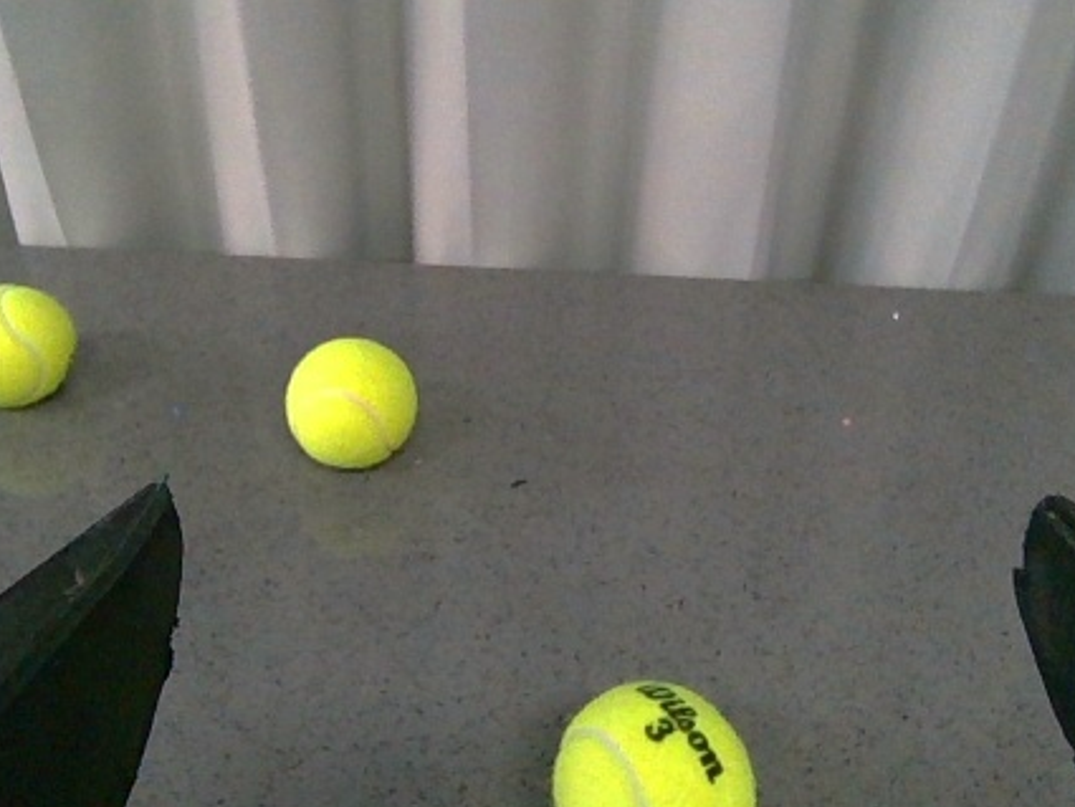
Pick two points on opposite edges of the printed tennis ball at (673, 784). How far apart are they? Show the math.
Physical span ≈ 6.5 cm
Edges: (552, 784), (755, 784)
Span in the image = 755 − 552 = 203 px
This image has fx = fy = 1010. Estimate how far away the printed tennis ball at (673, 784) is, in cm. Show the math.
Distance from the camera = focal length × physical span ÷ span in the image = 1010 × 6.5 ÷ 203 = 32.3 cm
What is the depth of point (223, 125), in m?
0.684
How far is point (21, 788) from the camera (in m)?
0.073
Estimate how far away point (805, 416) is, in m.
0.581
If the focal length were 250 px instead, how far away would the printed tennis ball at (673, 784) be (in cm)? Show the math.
Distance from the camera = focal length × physical span ÷ span in the image = 250 × 6.5 ÷ 203 = 8.0 cm
